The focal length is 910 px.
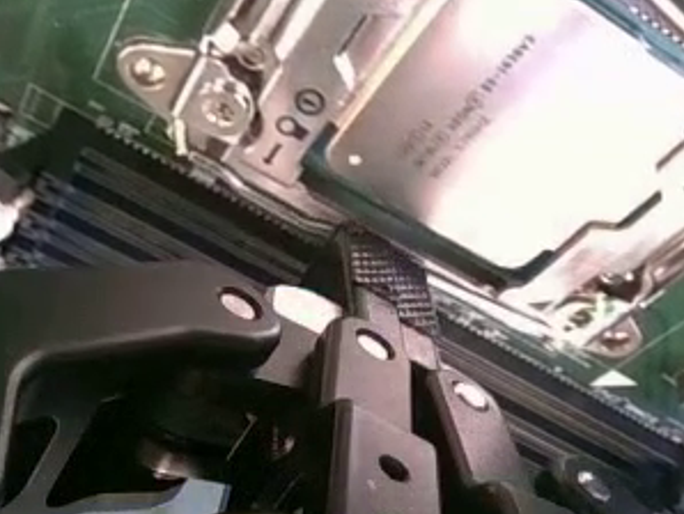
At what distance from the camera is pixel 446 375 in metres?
0.130

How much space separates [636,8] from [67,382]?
83mm

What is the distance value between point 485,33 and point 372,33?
1.5cm

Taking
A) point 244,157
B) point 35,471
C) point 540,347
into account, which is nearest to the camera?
point 35,471

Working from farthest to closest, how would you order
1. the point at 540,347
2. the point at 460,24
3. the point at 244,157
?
the point at 540,347 → the point at 244,157 → the point at 460,24

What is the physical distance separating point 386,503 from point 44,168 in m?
0.085

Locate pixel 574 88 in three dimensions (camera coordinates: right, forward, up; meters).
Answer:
(0.031, 0.123, 0.022)

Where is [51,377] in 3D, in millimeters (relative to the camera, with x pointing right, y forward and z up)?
(-28, 87, -12)

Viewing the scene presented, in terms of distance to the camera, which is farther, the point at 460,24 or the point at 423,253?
the point at 423,253

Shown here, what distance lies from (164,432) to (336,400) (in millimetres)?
22

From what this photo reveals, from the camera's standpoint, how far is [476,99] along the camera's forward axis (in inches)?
4.98

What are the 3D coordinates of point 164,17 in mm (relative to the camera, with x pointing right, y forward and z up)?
(-26, 135, 35)

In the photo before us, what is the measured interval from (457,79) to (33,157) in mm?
67

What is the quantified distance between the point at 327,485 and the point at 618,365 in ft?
0.333

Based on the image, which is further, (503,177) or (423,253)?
(423,253)

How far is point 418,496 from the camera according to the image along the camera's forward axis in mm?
89

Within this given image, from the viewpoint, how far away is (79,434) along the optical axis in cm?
9.7

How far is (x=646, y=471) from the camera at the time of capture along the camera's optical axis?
18.4 cm

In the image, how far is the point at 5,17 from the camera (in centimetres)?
13.9

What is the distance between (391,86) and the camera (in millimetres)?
127

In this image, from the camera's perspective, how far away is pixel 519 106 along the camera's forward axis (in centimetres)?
12.6

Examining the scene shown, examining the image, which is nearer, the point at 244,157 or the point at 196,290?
the point at 196,290

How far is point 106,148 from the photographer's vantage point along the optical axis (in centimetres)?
15.1
